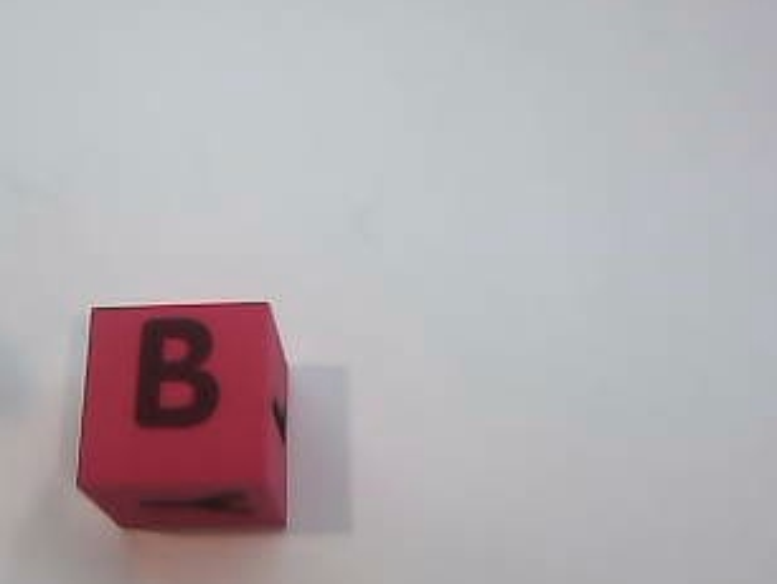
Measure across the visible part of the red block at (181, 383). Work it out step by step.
Actual size: about 6.5 cm
Endpoints: (181, 305), (181, 529)
Apparent size = 529 - 305 = 224 px
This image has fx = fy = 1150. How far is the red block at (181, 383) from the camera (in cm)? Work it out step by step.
Depth = focal length * actual size / apparent size = 1150 * 6.5 / 224 = 33.4 cm
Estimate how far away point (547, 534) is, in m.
0.33
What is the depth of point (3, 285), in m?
0.39
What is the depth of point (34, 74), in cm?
43.3
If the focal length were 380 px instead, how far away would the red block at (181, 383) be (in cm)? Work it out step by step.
Depth = focal length * actual size / apparent size = 380 * 6.5 / 224 = 11.0 cm
